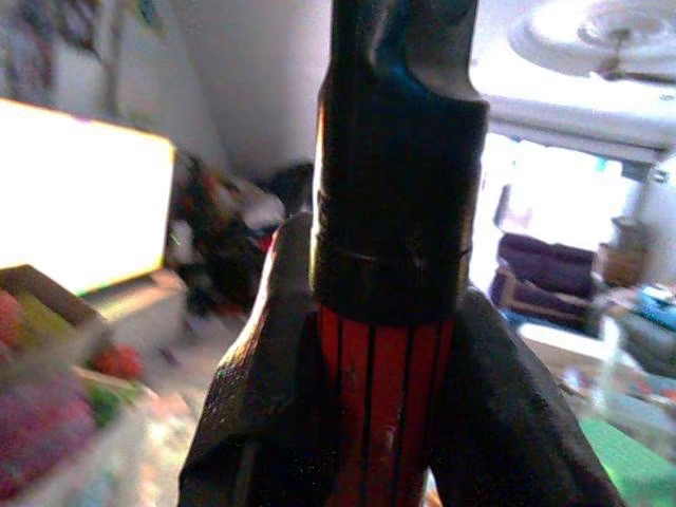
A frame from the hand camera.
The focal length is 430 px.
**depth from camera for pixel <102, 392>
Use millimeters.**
Pixel <102, 392> sits 976 millimeters from the camera.

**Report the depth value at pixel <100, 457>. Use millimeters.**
The camera sees pixel <100, 457> at a depth of 871 millimeters.

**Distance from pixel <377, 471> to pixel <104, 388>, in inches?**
Pixel <104, 388> and pixel <377, 471> sit about 44 inches from each other.

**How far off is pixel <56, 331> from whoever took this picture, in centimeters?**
Looking through the camera, pixel <56, 331> is about 96 centimeters away.

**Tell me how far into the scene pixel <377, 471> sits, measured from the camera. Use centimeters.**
From where the picture was taken, pixel <377, 471> is about 7 centimeters away.

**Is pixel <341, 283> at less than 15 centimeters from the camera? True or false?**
true

